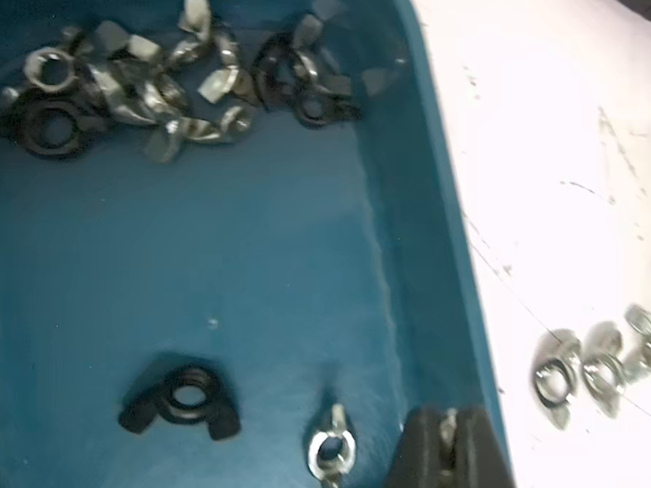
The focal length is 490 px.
The difference in camera distance, the surface at (593, 78) minus the storage box at (429, 141), is 7.5cm.
In the comparison between the surface at (431, 171) and the surface at (309, 420), the closer to the camera is the surface at (431, 171).
The surface at (172, 186) is at a depth of 20.9cm.
Measured in 3D, the distance from the surface at (309, 420) to the storage box at (429, 141) is 12.2cm.
The scene depth at the surface at (320, 136) is 21.3cm.
